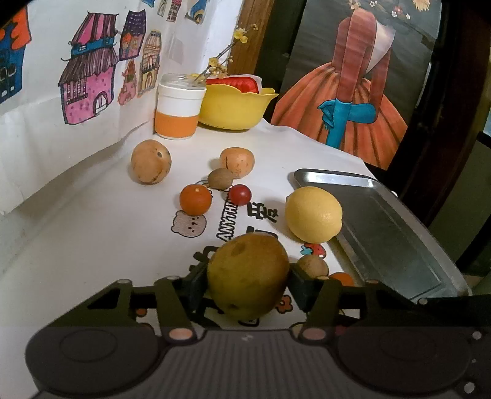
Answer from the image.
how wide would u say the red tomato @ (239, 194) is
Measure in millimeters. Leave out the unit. 24
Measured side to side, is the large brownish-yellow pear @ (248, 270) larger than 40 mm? yes
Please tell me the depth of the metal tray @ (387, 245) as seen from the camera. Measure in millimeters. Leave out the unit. 260
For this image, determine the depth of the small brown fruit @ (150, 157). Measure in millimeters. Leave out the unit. 224
